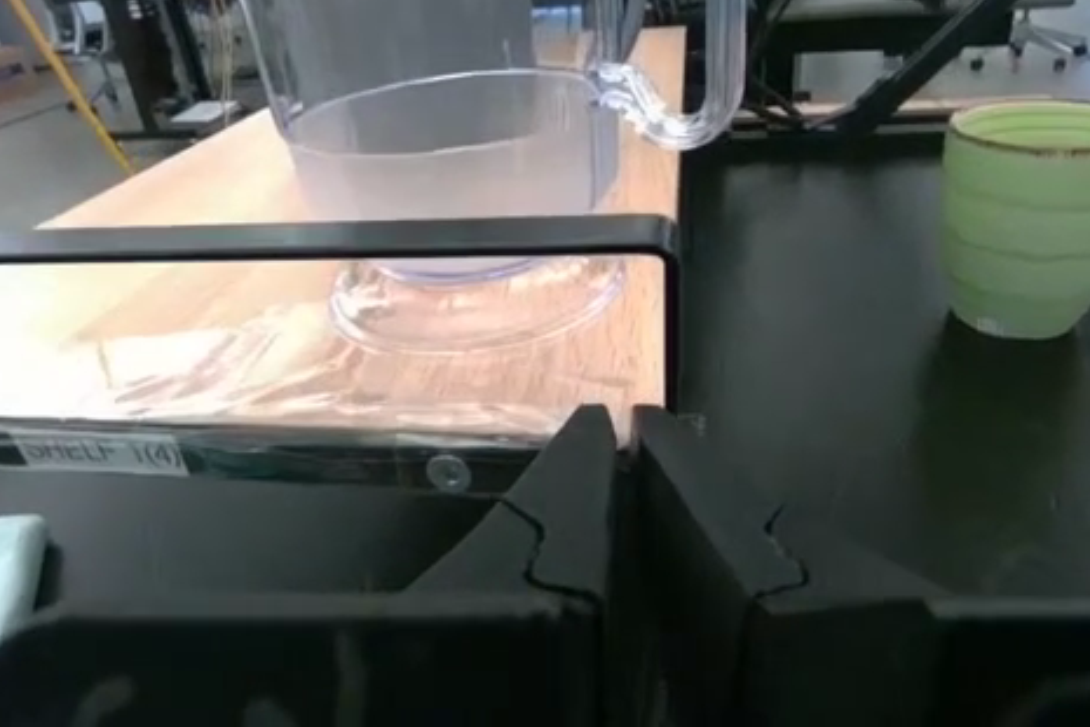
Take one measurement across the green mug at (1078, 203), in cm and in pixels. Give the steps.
Real size ≈ 11.0 cm
Edge pixels: (1078, 104), (1078, 322)
Size in pixels = 322 - 104 = 218 px
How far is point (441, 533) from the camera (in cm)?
30.9
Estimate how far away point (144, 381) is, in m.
0.14
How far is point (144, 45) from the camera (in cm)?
383.1
